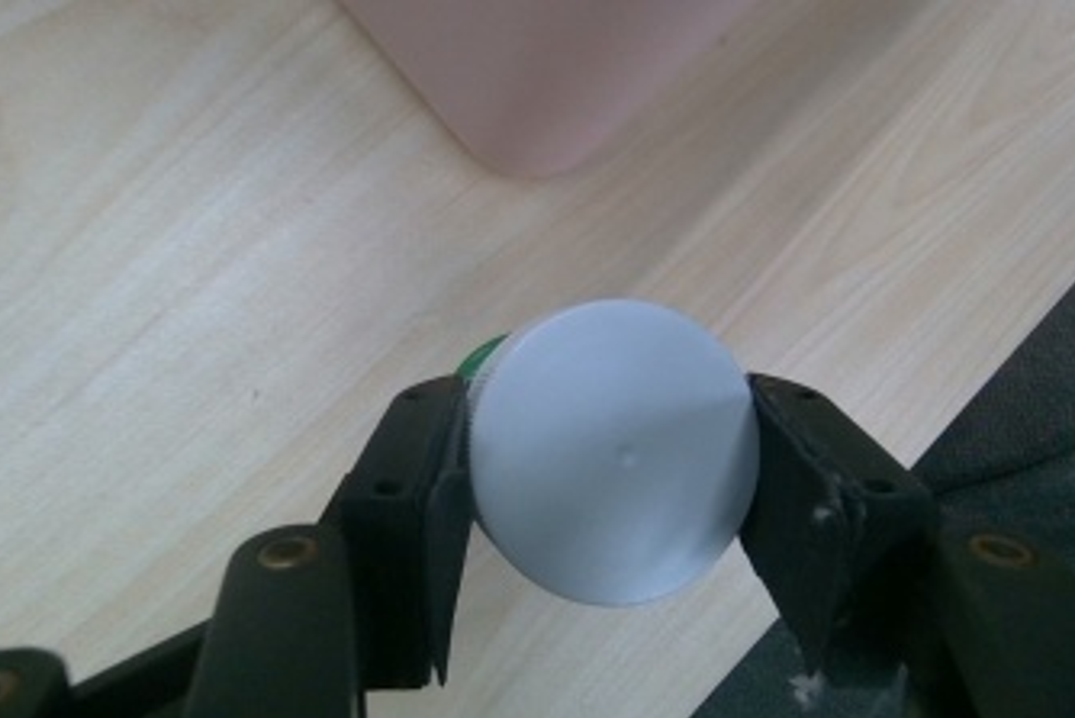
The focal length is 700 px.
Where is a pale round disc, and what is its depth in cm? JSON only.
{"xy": [616, 445], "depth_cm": 9.1}
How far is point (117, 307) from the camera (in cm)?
17.6
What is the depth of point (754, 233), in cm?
21.9
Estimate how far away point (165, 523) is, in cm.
18.0
